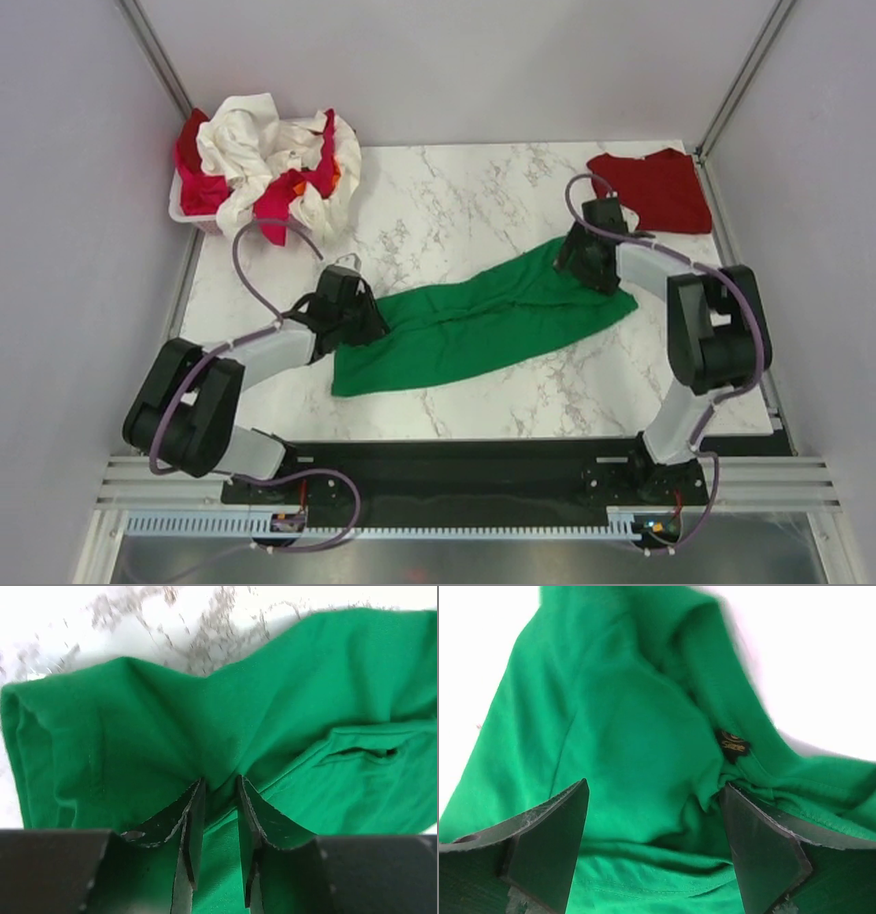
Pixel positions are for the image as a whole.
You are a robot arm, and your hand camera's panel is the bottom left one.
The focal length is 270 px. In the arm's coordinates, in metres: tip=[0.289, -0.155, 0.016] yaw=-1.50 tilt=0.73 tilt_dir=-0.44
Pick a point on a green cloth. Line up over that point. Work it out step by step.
Green cloth: pixel (137, 723)
Where the gripper would land: (219, 784)
Offset right in the picture ≈ -0.040 m
Offset up in the picture ≈ 0.038 m
Picture right, in the arm's axes = (cos(yaw), sin(yaw)) = (cos(-1.50), sin(-1.50)) = (0.071, -0.997)
Picture up, in the arm's axes = (-sin(yaw), cos(yaw)) = (0.997, 0.071)
Move = offset right × picture right + offset up × picture up = -0.040 × (0.071, -0.997) + 0.038 × (0.997, 0.071) = (0.035, 0.043) m
New position = tip + move = (0.289, -0.155) + (0.035, 0.043) = (0.324, -0.112) m
Distance to move = √(0.035² + 0.043²) = 0.055 m
Already lined up (within 0.02 m)? 0.055 ≥ 0.02, so no
